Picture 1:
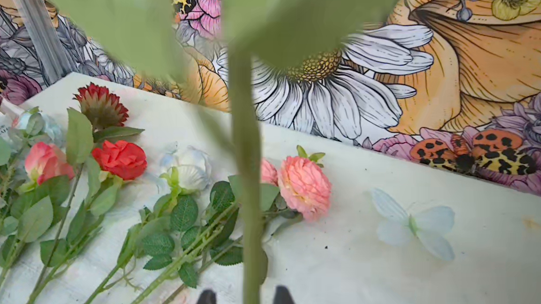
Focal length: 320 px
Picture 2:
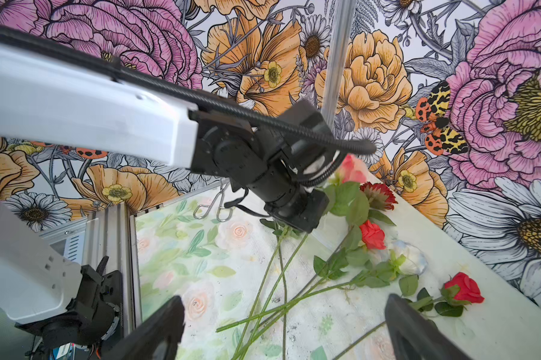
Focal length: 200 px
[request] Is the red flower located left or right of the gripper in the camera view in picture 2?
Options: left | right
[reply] right
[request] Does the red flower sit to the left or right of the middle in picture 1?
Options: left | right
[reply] left
